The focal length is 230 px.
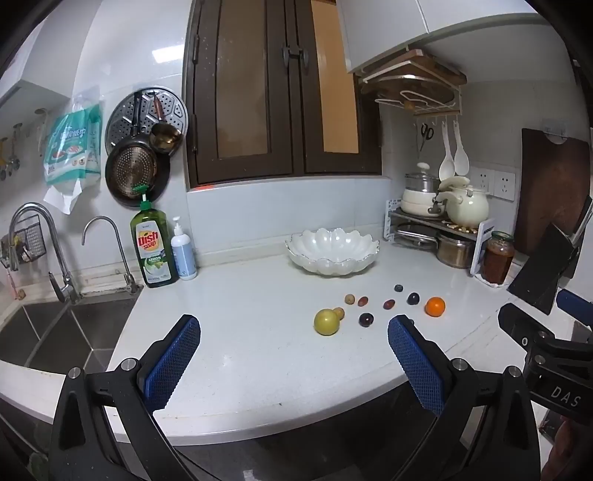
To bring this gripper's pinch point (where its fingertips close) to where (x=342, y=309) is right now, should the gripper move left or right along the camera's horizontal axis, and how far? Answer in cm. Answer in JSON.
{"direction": "right", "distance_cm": 9.8}

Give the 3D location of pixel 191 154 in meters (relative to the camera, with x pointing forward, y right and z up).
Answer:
(0.655, -0.340, 0.323)

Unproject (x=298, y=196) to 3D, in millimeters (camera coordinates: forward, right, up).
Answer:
(760, 16, 187)

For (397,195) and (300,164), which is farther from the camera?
(397,195)

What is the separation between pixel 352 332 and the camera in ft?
1.33

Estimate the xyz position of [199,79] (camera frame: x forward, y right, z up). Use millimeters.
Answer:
(567, -324, 593)

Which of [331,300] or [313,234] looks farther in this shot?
[313,234]

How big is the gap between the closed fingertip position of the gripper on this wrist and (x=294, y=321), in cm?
33.6

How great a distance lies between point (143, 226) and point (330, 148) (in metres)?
0.71

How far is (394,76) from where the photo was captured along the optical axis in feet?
1.44

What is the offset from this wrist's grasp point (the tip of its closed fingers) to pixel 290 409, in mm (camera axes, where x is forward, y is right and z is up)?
(128, -4, -182)

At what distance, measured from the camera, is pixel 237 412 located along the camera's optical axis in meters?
0.25

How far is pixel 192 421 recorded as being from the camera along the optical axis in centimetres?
22.7

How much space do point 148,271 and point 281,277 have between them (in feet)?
1.28

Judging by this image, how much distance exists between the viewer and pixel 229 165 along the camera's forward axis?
71.7 centimetres

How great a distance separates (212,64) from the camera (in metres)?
0.56

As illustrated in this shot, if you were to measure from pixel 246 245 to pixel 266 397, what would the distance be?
54.3cm

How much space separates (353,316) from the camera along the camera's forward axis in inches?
17.64

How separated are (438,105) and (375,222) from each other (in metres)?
0.54

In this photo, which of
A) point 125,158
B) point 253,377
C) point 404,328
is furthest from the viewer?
point 125,158

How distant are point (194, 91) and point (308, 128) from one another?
0.44 metres

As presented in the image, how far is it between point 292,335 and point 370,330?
149 mm

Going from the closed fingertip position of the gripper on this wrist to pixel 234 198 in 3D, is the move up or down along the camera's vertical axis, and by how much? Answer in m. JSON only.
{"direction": "up", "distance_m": 0.204}

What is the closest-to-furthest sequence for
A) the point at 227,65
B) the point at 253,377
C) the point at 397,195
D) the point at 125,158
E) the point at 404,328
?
1. the point at 404,328
2. the point at 253,377
3. the point at 125,158
4. the point at 227,65
5. the point at 397,195

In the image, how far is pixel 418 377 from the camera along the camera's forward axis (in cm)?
7.3

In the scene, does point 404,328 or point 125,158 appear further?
point 125,158

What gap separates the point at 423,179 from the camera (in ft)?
2.20
